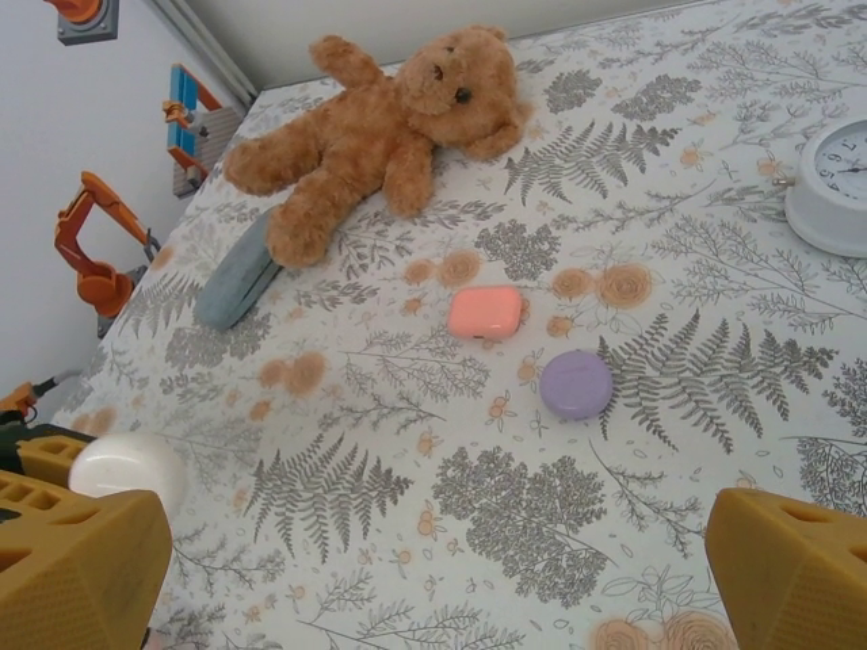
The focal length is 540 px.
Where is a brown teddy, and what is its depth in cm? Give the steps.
Position in the image: (386, 129)
Edge pixels: (251, 194), (507, 47)
Size in the image = sqrt((507 - 251)^2 + (194 - 47)^2) = 295 px
Physical size: about 30.1 cm
Depth = focal length * physical size / size in the image = 540 * 30.1 / 295 = 55.1 cm
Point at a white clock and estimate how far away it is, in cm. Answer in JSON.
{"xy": [833, 183], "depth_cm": 33.0}
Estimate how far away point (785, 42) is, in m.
0.454
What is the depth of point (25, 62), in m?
0.662
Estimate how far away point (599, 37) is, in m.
0.564
